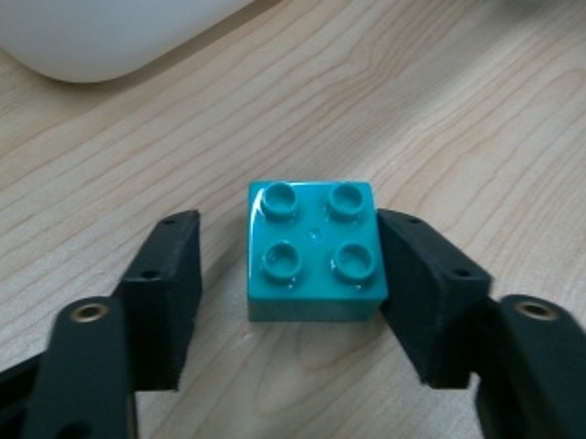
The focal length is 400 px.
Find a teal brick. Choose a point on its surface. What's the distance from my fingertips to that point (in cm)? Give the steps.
Where the fingertips would meet: at (283, 246), depth ~ 11.4 cm
Teal brick: at (317, 249), depth ~ 9.2 cm
Ahead = object depth - fingertip depth = 9.2 - 11.4 = -2.2 cm
Right of the fingertips ~ 0.6 cm
Down from the fingertips ~ -0.1 cm
Total distance = sqrt(ahead**2 + right**2 + down**2) = sqrt((-2.2)**2 + 0.6**2 + (-0.1)**2) = 2.3 cm
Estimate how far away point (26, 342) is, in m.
0.102
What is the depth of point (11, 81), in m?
0.148
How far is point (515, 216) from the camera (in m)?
0.119
